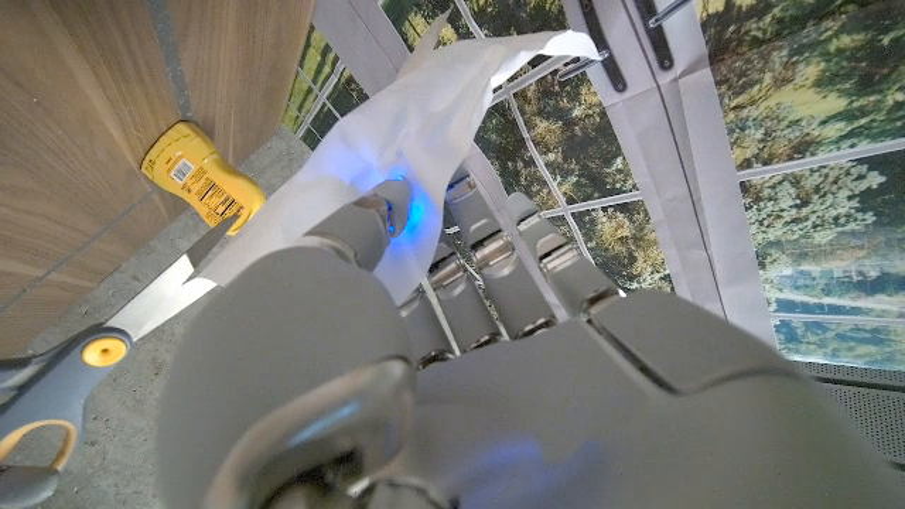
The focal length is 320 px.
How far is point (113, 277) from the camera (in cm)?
66.2
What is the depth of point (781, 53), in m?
0.272
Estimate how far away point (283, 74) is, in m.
0.622
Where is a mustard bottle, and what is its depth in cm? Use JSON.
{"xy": [200, 176], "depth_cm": 46.3}
